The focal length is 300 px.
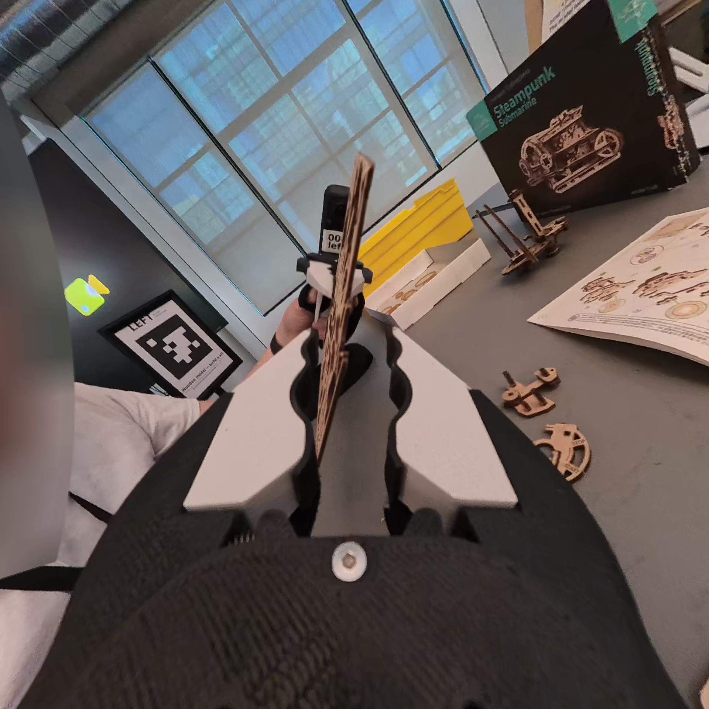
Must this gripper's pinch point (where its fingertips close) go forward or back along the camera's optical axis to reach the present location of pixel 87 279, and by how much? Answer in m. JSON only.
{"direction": "forward", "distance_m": 1.164}

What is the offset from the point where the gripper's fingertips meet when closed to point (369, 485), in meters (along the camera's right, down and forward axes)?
(0.014, 0.116, 0.082)

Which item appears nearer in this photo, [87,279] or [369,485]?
[369,485]

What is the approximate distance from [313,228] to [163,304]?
2.259 m

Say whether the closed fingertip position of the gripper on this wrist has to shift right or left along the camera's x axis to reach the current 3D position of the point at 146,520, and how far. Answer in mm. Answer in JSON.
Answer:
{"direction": "left", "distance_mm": 40}

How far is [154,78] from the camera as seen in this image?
92.63 inches

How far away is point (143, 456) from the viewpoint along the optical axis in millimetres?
365

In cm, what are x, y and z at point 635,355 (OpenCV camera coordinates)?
(16.7, 0.0, 17.7)

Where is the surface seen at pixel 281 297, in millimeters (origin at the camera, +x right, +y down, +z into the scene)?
(-719, -569, 2949)

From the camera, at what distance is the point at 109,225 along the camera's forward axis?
4.215ft

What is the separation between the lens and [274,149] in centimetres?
263.0

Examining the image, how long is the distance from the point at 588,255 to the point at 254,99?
3.207 m

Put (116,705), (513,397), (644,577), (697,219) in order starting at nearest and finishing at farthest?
(116,705) < (644,577) < (513,397) < (697,219)

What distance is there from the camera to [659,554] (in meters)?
0.111

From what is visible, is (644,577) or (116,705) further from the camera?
(644,577)

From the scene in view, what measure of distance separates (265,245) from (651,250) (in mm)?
2961

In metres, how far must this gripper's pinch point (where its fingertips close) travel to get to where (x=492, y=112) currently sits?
0.392

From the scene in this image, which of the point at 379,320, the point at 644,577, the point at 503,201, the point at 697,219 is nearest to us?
the point at 644,577

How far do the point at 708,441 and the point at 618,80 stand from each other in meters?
0.305

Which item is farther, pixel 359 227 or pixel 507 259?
pixel 507 259

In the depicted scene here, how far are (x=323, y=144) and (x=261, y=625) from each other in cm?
328.6

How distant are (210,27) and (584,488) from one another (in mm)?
3634

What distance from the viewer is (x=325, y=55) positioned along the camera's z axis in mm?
2510

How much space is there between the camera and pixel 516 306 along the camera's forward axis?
0.295 meters

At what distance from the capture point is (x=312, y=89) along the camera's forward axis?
2.560 metres

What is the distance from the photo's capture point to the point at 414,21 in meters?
2.553

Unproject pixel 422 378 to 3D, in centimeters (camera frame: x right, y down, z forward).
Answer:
(2.3, 0.8, 9.8)
